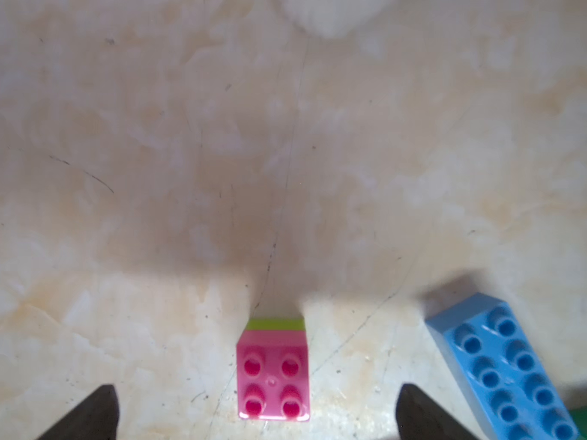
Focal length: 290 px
- the pink lego brick at x=271, y=353 approach depth from the gripper tips: 0.03 metres
